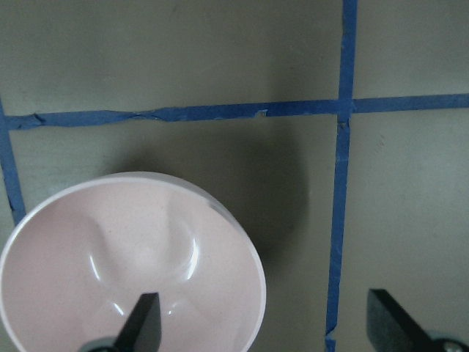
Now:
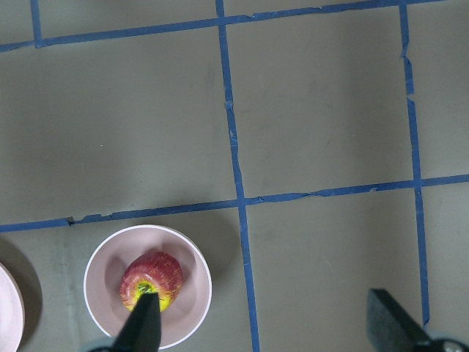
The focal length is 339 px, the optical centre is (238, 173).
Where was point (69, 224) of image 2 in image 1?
out of view
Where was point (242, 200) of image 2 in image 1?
[1, 121]
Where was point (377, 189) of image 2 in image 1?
[268, 113]
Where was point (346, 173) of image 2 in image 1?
[210, 77]
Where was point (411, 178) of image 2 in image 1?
[334, 96]
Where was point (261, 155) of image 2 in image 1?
[29, 24]
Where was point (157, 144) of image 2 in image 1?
out of view
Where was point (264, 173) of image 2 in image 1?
[40, 66]
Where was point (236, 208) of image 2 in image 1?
out of view
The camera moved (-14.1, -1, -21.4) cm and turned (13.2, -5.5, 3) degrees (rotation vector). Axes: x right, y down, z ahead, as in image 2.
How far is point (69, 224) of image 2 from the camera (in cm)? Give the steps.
Match in image 1: out of view, so can't triangulate
Depth by eye ≈ 45.8 cm
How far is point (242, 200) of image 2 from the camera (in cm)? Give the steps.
Match in image 1: (1, 121)
Lens distortion: small
With the camera's turn undone = (1, 121) rotated by (-13.2, 5.5, -3) degrees = (47, 211)
Disparity in x = 47 - 242 = -195 px
Pixels from centre = 47 - 238 = -191 px
Depth = (focal length × move right - pixels from centre × move ahead) / disparity = (339 × (-14.1) - (-191) × (-21.4)) / (-195) = (-4779.9 - 4087.4) / (-195) = -8867.3 / (-195) = 45.5 cm
